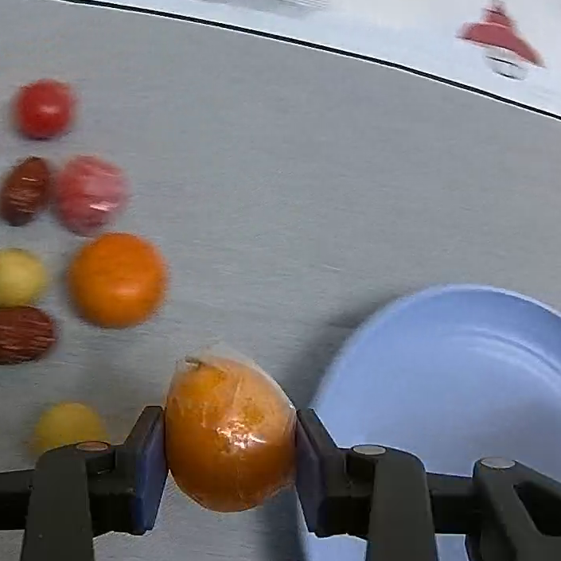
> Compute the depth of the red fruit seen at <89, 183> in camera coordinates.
It's 243 millimetres away.
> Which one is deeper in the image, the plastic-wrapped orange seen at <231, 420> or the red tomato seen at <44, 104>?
The farther one is the red tomato.
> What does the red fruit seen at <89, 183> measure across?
I'd say 33 millimetres.
